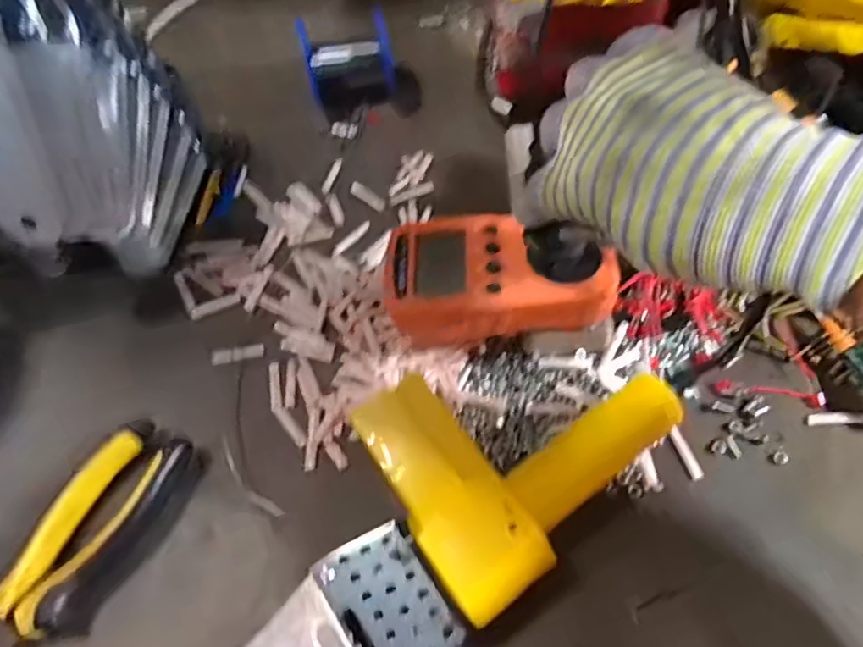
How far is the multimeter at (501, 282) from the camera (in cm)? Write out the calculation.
Endpoints: (382, 287), (620, 268)
Physical size ≈ 13.6 cm
Size in the image = √((620 − 382)² + (287 − 268)²) = 239 px
Focal length ≈ 580 px
Depth = focal length × physical size / size in the image = 580 × 13.6 / 239 = 33.0 cm
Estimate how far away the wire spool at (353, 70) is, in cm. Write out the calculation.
Endpoints: (301, 18), (328, 116)
Physical size ≈ 8.0 cm
Size in the image = √((328 − 301)² + (116 − 18)²) = 102 px
Depth = focal length × physical size / size in the image = 580 × 8.0 / 102 = 45.5 cm
